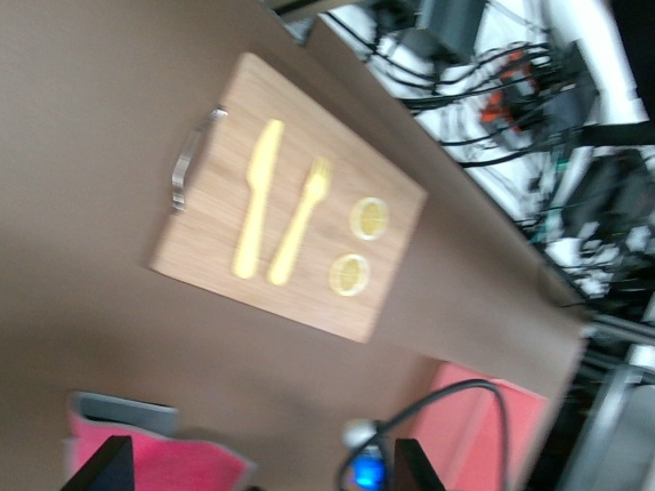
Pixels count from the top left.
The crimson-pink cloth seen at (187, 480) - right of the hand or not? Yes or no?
no
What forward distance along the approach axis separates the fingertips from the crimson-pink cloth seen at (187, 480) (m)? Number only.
0.265
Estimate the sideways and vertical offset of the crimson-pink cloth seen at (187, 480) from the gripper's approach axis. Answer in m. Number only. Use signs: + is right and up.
-0.097, -0.164
